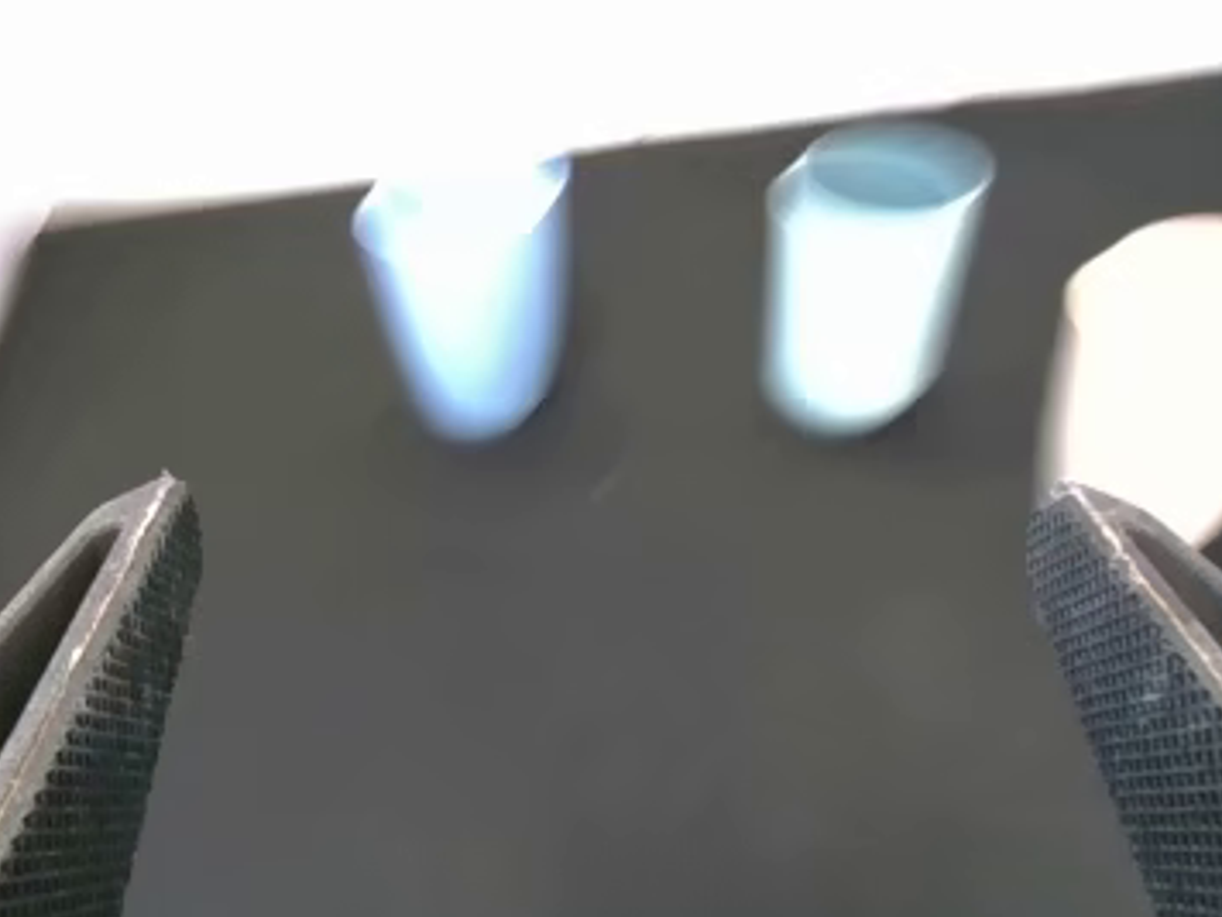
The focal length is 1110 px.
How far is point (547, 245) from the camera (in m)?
0.470
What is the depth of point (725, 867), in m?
0.354
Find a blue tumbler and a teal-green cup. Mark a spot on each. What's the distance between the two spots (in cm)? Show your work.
Blue tumbler: pixel (461, 286), depth ≈ 45.0 cm
Teal-green cup: pixel (870, 269), depth ≈ 41.5 cm
Offset across the image ≈ 15.5 cm
Depth offset = 45.0 - 41.5 = 3.5 cm
Straight-line distance = √(offset across the image² + depth offset²) = √(15.5² + 3.5²) = 15.9 cm
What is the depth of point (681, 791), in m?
0.376
